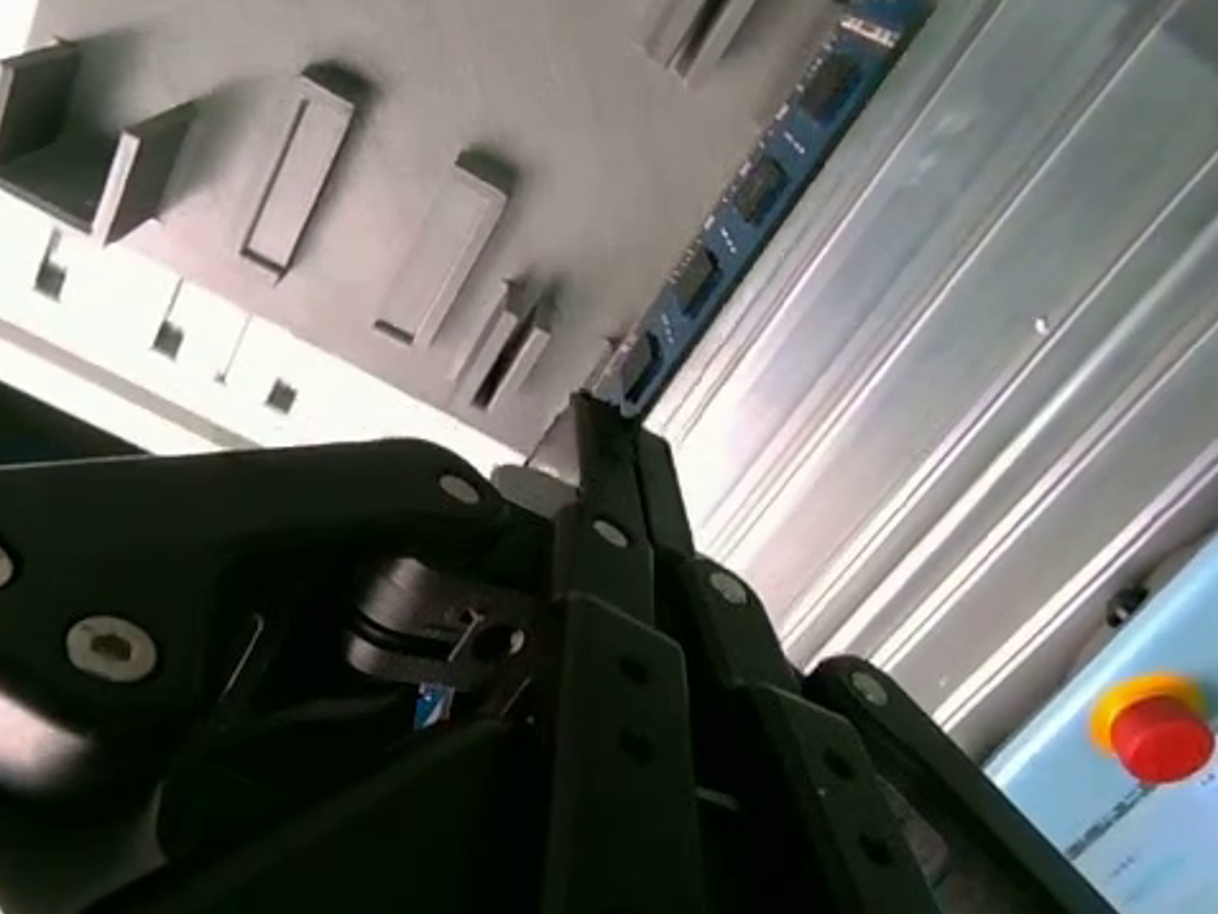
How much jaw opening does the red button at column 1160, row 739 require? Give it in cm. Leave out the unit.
2.9

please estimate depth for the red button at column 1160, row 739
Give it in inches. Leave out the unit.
12.8

